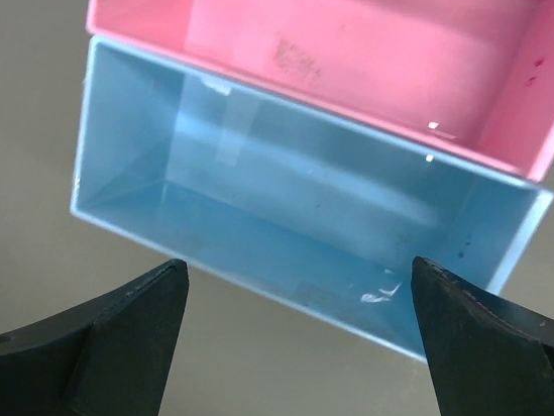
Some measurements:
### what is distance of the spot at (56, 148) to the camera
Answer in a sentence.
The z-distance from the camera to the spot at (56, 148) is 10.0 in.

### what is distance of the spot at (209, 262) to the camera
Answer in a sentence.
The z-distance from the camera to the spot at (209, 262) is 6.5 in.

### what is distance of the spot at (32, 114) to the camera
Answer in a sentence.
The z-distance from the camera to the spot at (32, 114) is 10.0 in.

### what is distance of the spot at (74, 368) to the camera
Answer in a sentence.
The z-distance from the camera to the spot at (74, 368) is 3.1 in.

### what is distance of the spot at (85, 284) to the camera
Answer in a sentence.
The z-distance from the camera to the spot at (85, 284) is 10.6 in.

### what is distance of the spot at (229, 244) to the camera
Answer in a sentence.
The z-distance from the camera to the spot at (229, 244) is 7.2 in.

